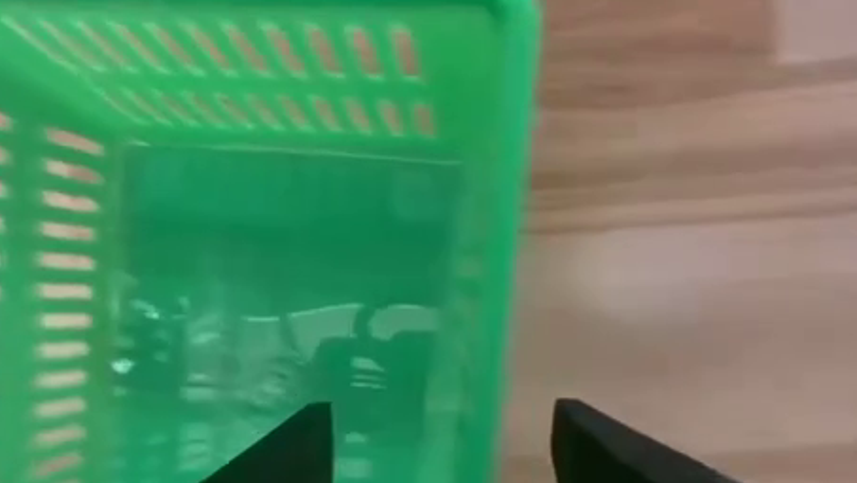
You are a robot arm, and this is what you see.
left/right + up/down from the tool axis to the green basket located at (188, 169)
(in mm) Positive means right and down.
(-61, -37)

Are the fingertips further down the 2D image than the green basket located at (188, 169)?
yes

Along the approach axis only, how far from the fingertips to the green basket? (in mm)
60

